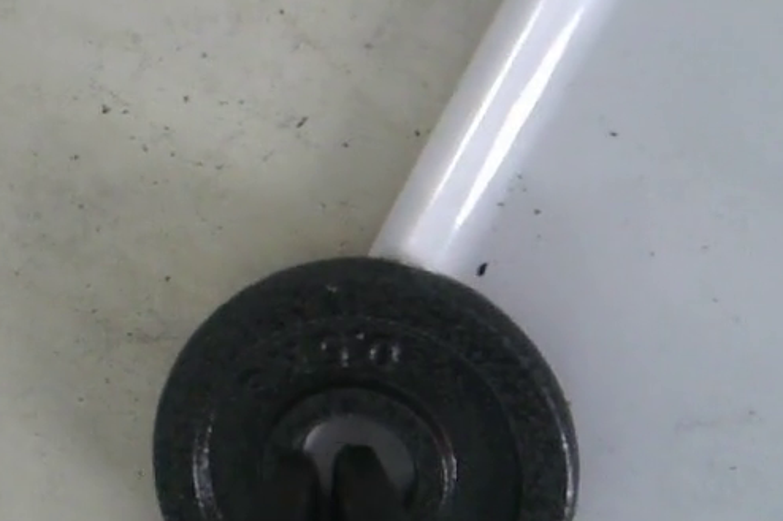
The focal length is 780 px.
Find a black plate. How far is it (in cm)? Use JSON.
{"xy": [455, 379], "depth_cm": 16.2}
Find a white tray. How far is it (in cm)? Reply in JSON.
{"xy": [709, 235], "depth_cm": 16.2}
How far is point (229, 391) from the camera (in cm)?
17.2
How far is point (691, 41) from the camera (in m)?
0.16
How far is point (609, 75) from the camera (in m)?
0.16
